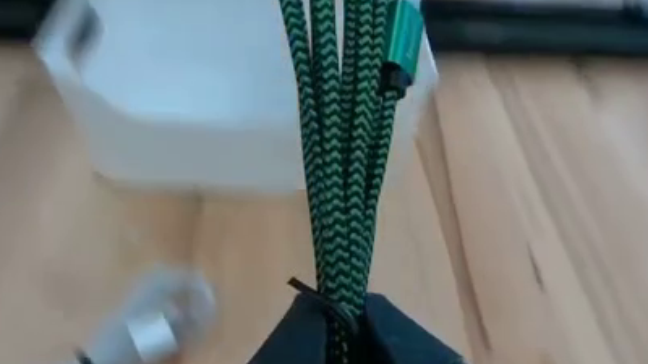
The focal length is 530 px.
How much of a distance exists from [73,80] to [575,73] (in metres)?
0.37

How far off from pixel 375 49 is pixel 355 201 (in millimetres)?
31

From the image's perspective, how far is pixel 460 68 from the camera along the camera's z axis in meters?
0.43

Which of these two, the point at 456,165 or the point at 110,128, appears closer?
the point at 110,128

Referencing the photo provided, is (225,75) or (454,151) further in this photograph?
(225,75)

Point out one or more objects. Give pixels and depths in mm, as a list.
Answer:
- connector (402,29): 111 mm

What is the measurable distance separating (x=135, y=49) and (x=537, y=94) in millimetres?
295

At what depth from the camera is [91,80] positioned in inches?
12.23

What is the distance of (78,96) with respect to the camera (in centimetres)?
25.5

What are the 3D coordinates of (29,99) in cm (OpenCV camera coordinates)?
(-20.1, -5.7, 35.3)

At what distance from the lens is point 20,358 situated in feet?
0.74

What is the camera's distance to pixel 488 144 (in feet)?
1.20

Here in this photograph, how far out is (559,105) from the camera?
15.87 inches

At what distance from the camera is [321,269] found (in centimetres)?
9.9

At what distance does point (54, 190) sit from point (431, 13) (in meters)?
0.33

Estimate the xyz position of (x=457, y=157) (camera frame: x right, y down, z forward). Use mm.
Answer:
(87, -15, 352)

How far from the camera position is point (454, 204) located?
32.2 cm

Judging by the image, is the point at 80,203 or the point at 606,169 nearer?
the point at 80,203
